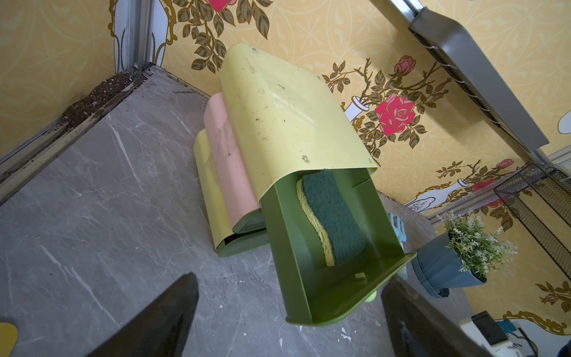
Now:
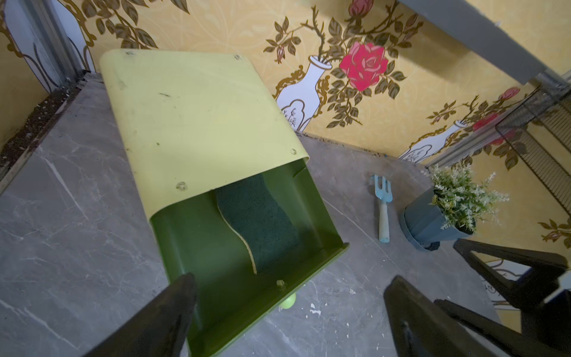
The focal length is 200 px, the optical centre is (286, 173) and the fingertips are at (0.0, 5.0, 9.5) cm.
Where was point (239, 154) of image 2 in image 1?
[336, 148]
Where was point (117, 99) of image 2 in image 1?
[249, 79]
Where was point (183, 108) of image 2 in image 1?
[294, 100]
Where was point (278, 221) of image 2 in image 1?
[350, 220]
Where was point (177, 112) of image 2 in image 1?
[291, 102]
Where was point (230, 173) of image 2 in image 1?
[334, 160]
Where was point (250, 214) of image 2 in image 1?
[330, 207]
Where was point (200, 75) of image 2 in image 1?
[300, 81]
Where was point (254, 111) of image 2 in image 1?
[338, 120]
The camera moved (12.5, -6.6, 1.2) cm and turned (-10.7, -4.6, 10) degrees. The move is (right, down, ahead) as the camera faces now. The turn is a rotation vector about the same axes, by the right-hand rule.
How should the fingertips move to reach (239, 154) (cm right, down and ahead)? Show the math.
Same point in image 1: (336, 148)
Lens distortion: small
Corrected for the turn = (336, 148) rotated by (10.7, 4.6, -10) degrees = (347, 97)
Shift in x = 347 - 239 = 108 px
Pixels from centre = 347 - 286 = 61 px
Depth = (focal length × move right - pixels from centre × move ahead) / shift = (200 × 12.5 - 61 × 1.2) / 108 = (2500 - 73.2) / 108 = 2426.8 / 108 = 22.5 cm
Right of the camera = (x - centre x) × depth / focal length = (239 - 286) × 22.5 / 200 = -5.3 cm
Down from the camera = (y - centre y) × depth / focal length = (154 - 173) × 22.5 / 200 = -2.1 cm
From the fingertips = (right, down, depth) - fingertips = (-5.3, -2.1, 22.5) - (0.0, 5.0, 9.5) = (-5.3, -7.1, 13.0) cm
Is that point where the fingertips would close? no
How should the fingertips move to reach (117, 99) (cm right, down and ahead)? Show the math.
Same point in image 1: (249, 79)
Lens distortion: small
Corrected for the turn = (249, 79) rotated by (10.7, 4.6, -10) degrees = (242, 38)
Shift in x = 242 - 117 = 125 px
Pixels from centre = 242 - 286 = -44 px
Depth = (focal length × move right - pixels from centre × move ahead) / shift = (200 × 12.5 - (-44) × 1.2) / 125 = (2500 - (-52.8)) / 125 = 2552.8 / 125 = 20.4 cm
Right of the camera ≈ -17.4 cm
Down from the camera ≈ -7.1 cm
From the fingertips = (right, down, depth) - fingertips = (-17.4, -7.1, 20.4) - (0.0, 5.0, 9.5) = (-17.4, -12.1, 10.9) cm
Is that point where the fingertips would close? no
